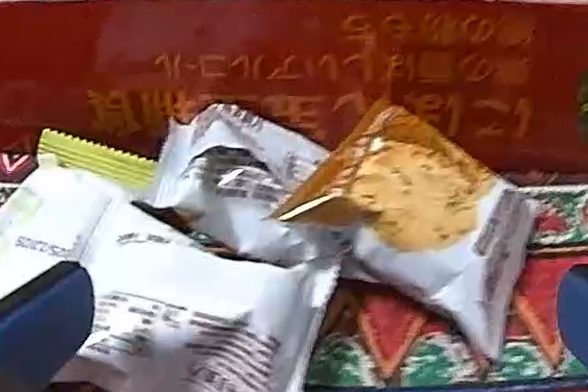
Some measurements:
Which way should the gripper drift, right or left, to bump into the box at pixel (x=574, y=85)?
right

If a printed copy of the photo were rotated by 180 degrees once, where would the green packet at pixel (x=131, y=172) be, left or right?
right

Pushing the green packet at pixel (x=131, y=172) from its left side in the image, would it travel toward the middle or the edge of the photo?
the middle

